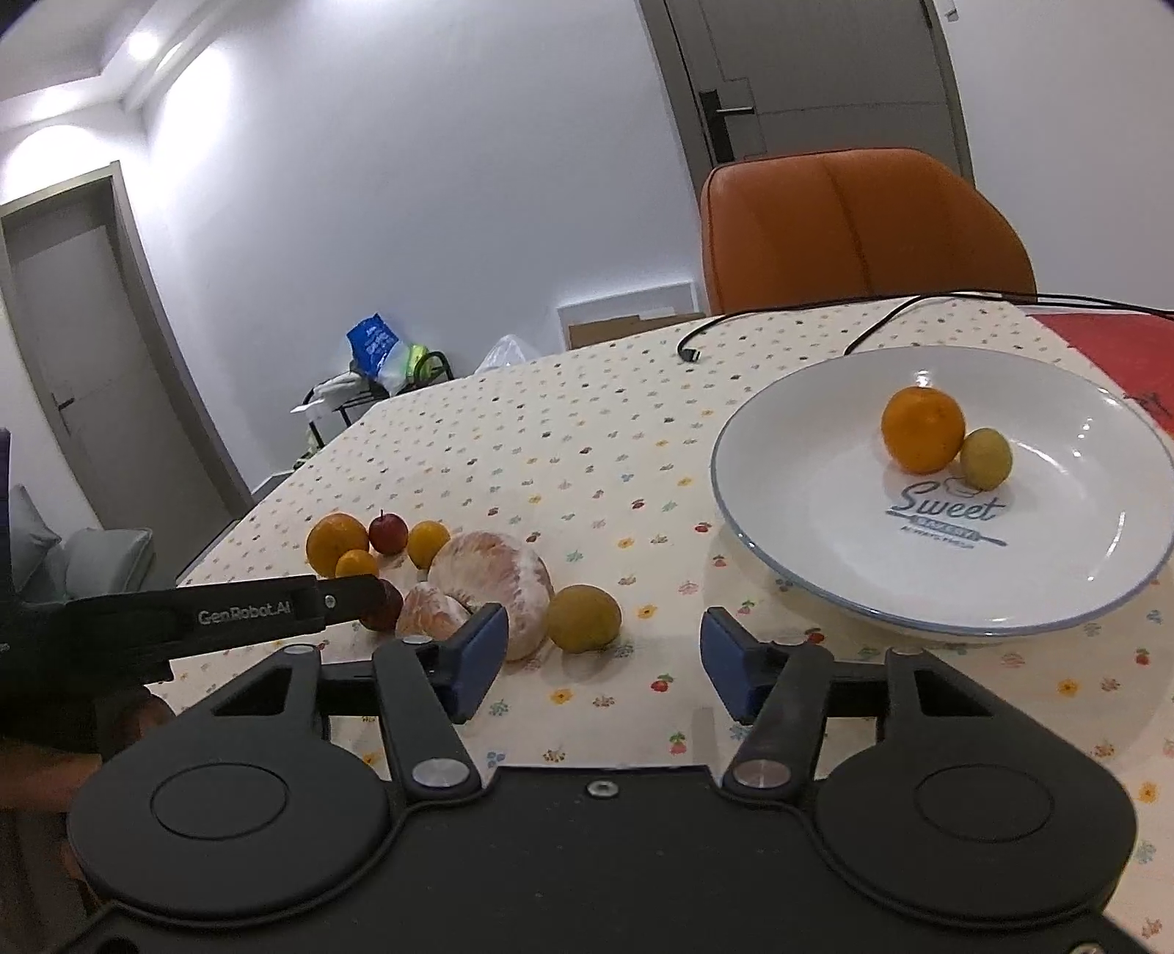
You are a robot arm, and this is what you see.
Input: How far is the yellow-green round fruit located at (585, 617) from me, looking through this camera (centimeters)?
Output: 20 cm
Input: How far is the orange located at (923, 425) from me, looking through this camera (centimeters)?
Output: 21 cm
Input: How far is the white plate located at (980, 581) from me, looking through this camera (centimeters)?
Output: 17 cm
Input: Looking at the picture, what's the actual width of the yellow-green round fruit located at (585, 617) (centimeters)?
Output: 3 cm
